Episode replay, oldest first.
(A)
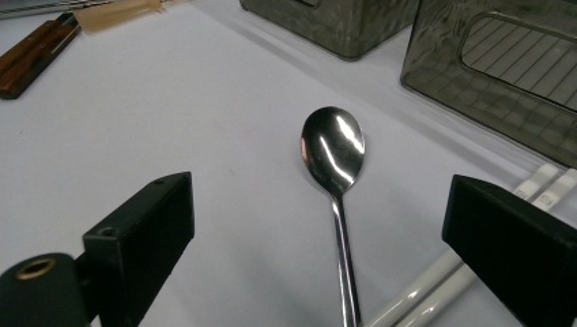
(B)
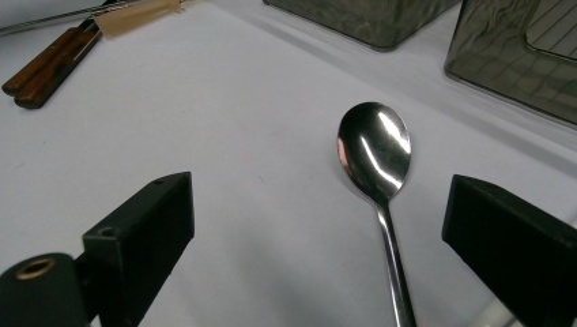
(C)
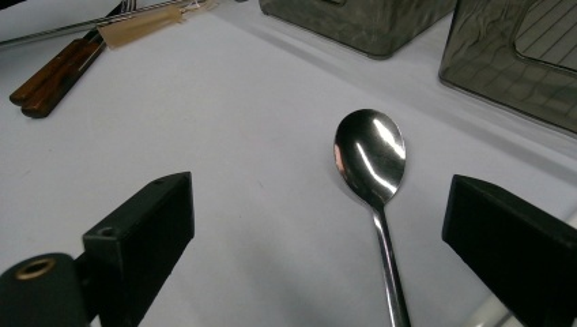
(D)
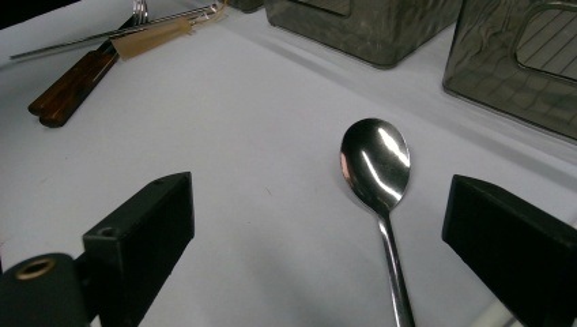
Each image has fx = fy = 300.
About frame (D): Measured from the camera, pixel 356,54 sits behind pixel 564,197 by 9.2 cm.
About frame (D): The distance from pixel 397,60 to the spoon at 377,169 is 11.0 cm.
